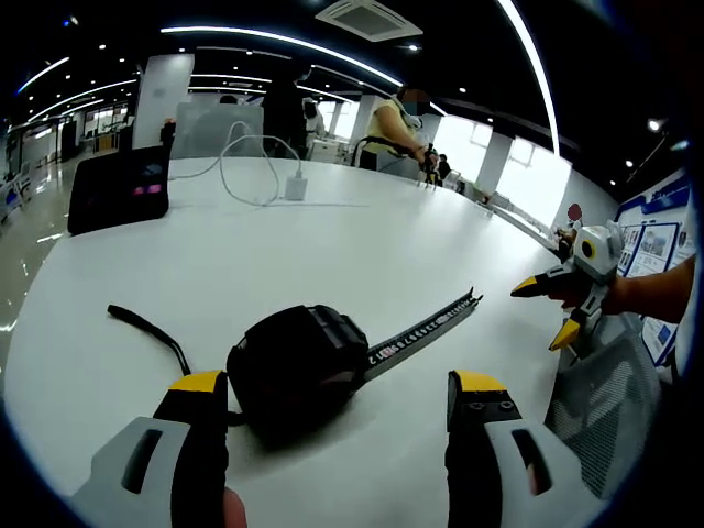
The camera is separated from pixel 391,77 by 3.90 m.
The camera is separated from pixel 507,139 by 3.81 m.
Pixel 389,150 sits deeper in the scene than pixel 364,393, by 1.28 m.
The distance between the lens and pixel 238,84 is 4.22 m.
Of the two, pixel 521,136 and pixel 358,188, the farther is pixel 521,136.
